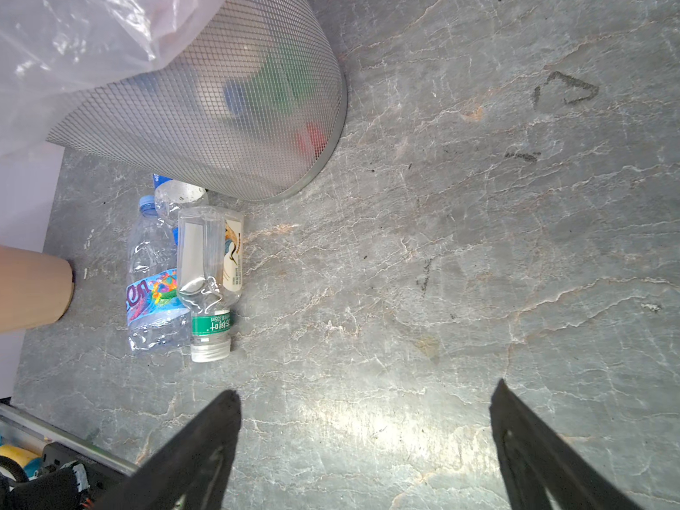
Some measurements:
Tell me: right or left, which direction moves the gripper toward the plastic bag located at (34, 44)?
left
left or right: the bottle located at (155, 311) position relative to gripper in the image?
left
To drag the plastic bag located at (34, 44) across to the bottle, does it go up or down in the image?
down
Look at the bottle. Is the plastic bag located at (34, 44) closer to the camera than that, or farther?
closer
